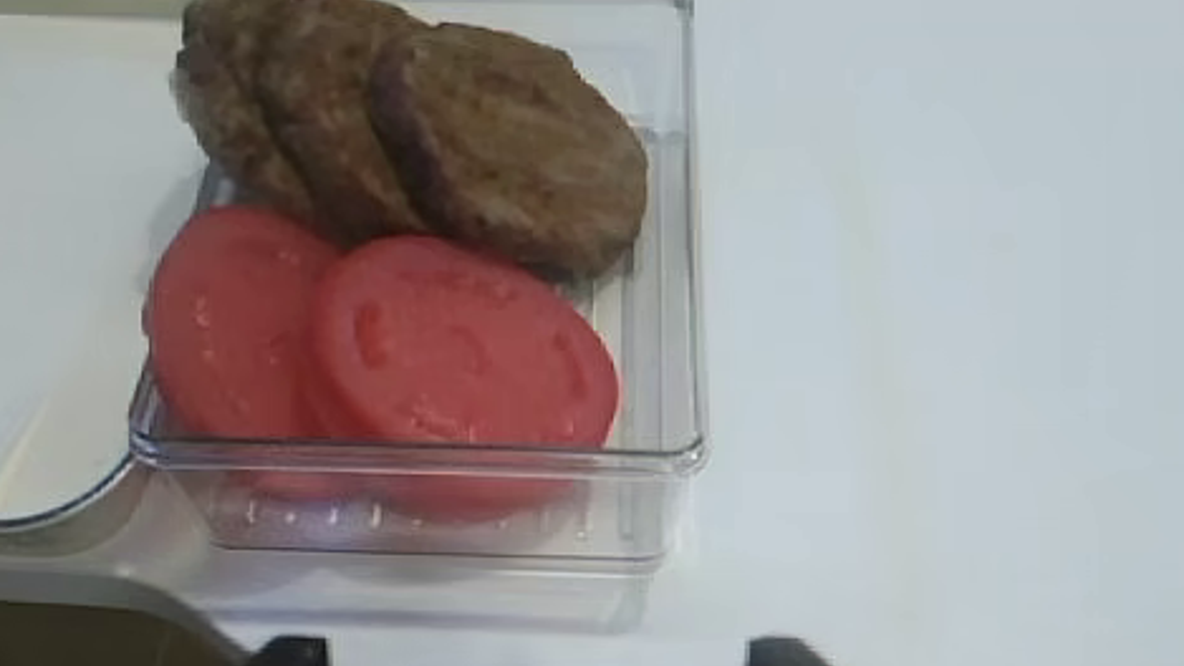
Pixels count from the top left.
With the gripper opened to 20 cm, will the brown patty at x=518, y=160 fit between the fingers? Reply YES or NO. YES
camera to the red tomato disc at x=238, y=273 distance pls About 31.4 cm
In this picture, how far from the camera is the brown patty at x=518, y=160? About 35.3 cm
